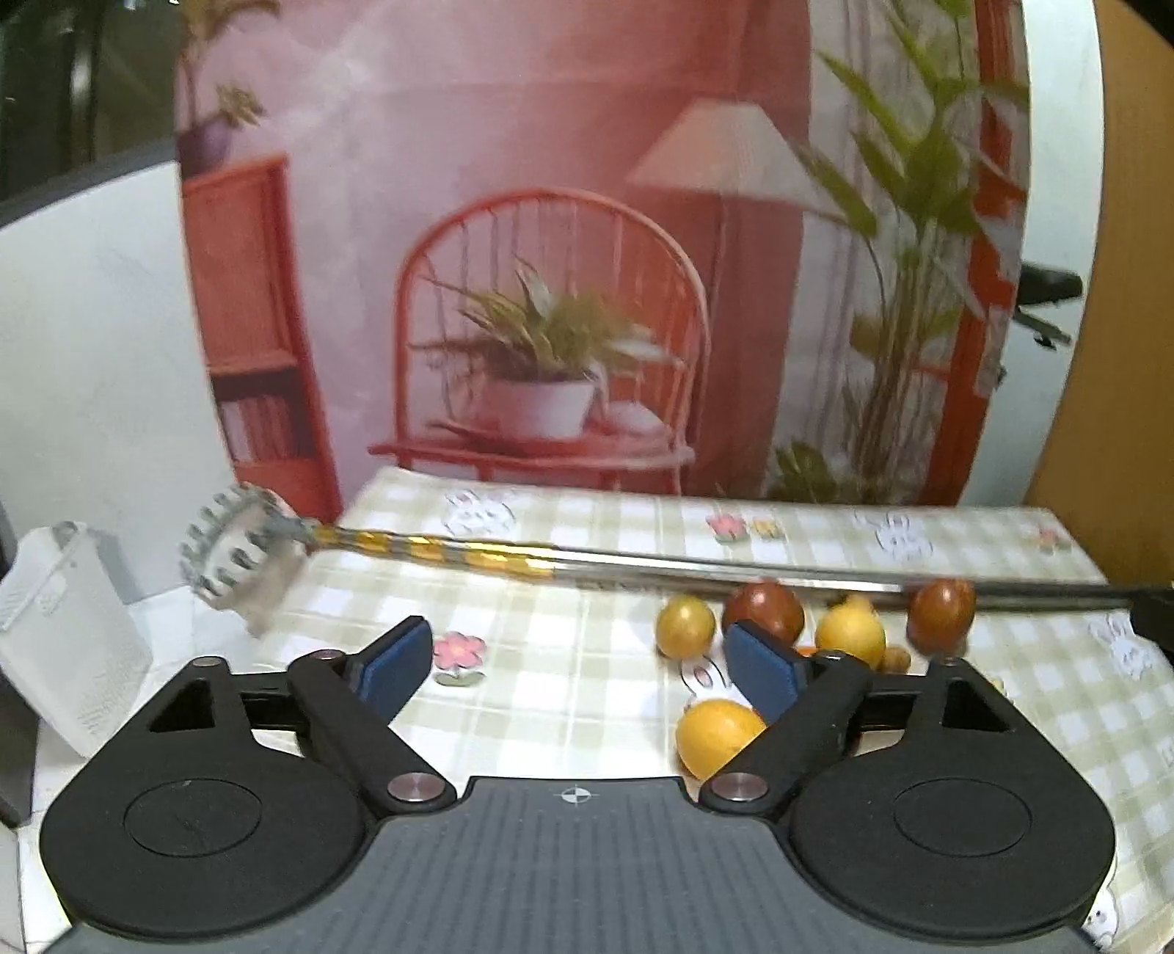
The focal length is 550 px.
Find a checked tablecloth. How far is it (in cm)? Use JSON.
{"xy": [573, 705], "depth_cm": 34.9}
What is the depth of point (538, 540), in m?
0.50
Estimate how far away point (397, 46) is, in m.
0.45
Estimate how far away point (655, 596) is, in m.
0.44
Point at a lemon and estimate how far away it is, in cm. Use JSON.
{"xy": [852, 632], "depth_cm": 34.6}
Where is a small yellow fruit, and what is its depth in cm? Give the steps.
Location: (684, 626)
Edge pixels: (672, 661), (697, 597)
Apparent size = √((697 - 672)² + (661 - 597)²) = 69 px
Physical size ≈ 4.9 cm
Depth = focal length × physical size / apparent size = 550 × 4.9 / 69 = 39.1 cm
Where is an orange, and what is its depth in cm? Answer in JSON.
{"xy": [716, 736], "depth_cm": 28.0}
